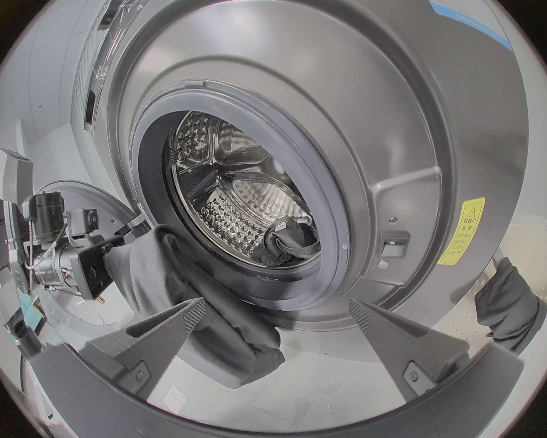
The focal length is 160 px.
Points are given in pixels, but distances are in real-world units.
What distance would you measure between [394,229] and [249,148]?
420 millimetres

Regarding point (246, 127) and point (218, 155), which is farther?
point (218, 155)

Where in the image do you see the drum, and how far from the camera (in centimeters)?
(238,201), 55.4 centimeters

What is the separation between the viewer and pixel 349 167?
0.276ft

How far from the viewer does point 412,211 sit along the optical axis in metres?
0.077

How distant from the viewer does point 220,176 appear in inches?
20.48

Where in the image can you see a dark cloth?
(508, 303)

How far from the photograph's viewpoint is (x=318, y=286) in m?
0.160

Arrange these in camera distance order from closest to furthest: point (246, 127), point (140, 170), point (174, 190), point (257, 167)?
point (246, 127), point (140, 170), point (174, 190), point (257, 167)

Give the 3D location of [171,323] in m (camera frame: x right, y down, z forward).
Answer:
(-0.052, 0.053, 0.061)

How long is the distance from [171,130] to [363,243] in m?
0.271

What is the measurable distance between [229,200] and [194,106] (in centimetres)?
46.7

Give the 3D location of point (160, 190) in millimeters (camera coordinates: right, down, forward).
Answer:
(-206, -53, 243)

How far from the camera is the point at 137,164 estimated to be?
0.164 meters

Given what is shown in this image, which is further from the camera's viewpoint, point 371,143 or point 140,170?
point 140,170

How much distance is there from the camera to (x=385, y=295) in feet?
0.421

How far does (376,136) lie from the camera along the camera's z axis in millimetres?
67

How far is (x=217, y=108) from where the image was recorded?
0.086m

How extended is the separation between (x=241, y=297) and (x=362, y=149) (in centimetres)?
30.0
